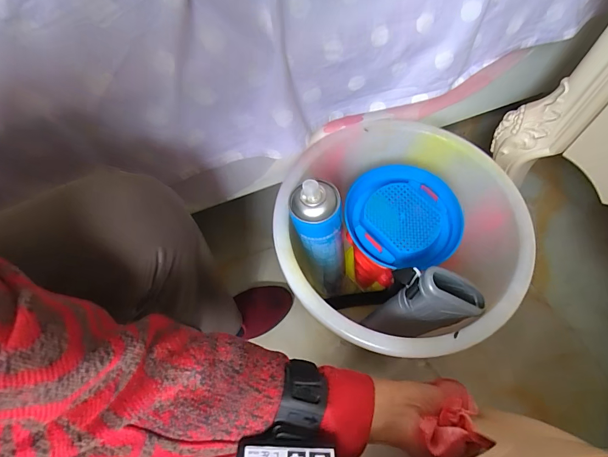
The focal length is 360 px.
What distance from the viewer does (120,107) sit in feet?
1.15

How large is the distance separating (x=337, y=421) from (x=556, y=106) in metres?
0.48

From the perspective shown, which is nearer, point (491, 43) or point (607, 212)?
point (491, 43)

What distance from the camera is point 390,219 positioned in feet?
1.62

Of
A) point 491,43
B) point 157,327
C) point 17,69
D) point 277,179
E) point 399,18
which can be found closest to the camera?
point 157,327

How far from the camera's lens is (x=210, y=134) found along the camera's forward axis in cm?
41.7

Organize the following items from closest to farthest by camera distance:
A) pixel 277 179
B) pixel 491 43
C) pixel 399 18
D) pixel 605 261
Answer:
1. pixel 399 18
2. pixel 491 43
3. pixel 277 179
4. pixel 605 261

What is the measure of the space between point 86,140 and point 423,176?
0.41 m

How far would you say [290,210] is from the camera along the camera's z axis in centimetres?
43.9

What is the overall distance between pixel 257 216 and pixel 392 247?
31.0 cm

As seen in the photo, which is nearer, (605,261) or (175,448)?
(175,448)

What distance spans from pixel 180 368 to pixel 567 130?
21.30 inches

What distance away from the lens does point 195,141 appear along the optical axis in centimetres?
41.7

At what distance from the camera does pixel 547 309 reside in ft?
2.08

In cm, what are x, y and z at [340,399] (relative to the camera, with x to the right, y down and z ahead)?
(3.0, 13.5, 29.4)

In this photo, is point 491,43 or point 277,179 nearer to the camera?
point 491,43

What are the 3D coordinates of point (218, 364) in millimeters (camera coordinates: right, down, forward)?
(-62, 100, 278)

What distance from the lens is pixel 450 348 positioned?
1.227ft

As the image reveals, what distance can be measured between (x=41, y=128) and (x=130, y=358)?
23.3 cm

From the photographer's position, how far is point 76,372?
202mm

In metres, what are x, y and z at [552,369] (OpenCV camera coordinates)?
(0.409, 0.231, 0.579)

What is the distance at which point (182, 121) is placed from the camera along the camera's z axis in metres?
0.39
